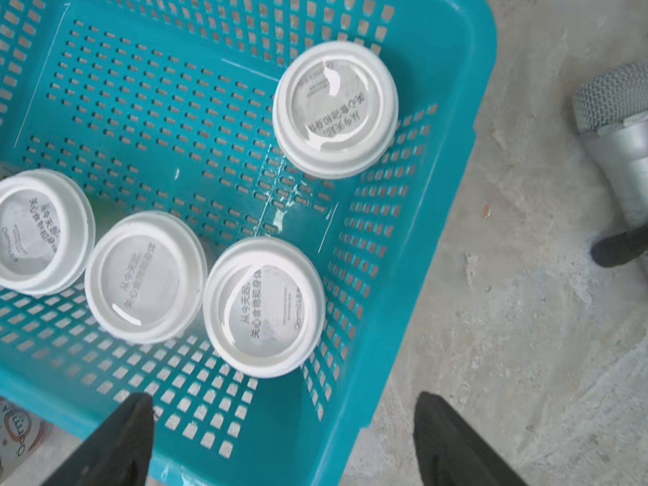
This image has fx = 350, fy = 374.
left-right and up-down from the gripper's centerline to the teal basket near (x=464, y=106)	right 3.3 inches and up 2.1 inches
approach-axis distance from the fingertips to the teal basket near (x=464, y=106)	4.2 inches
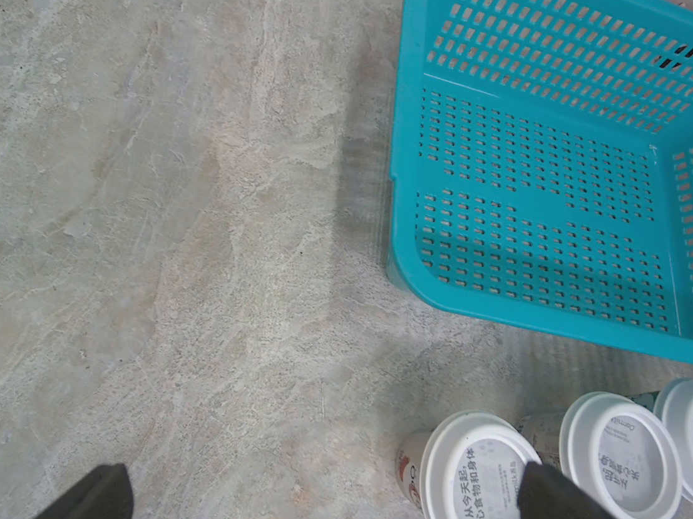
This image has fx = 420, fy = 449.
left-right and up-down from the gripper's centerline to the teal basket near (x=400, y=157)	right 1.5 inches and up 0.8 inches
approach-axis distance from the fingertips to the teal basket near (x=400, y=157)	6.3 inches
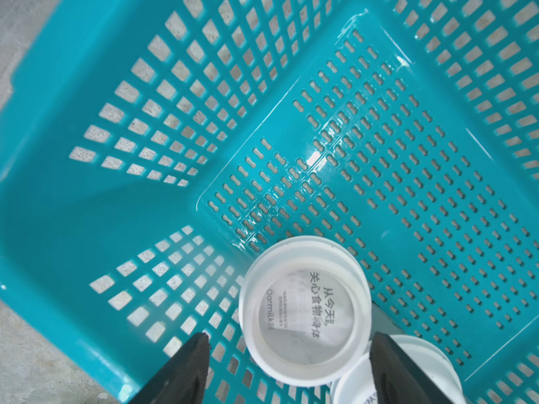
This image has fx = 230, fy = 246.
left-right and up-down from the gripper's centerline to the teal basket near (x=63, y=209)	left 4.0 inches and up 1.8 inches
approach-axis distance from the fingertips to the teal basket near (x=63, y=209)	1.1 inches
